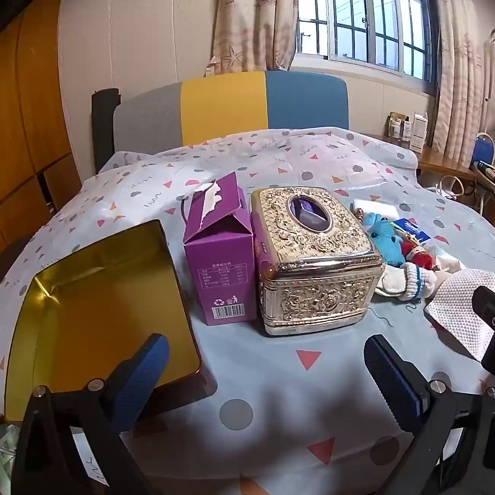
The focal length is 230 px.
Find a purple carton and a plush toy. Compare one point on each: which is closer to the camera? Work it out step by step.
Purple carton: pixel (219, 248), depth ≈ 19.7 cm
Plush toy: pixel (382, 234), depth ≈ 31.1 cm
Depths: 19.7 < 31.1
Answer: purple carton
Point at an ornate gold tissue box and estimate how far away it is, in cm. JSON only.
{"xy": [314, 255], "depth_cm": 20.0}
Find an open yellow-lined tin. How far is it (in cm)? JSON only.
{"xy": [89, 305], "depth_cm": 28.3}
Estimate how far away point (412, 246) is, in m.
0.327
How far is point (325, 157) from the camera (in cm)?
61.4
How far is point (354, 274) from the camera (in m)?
0.207
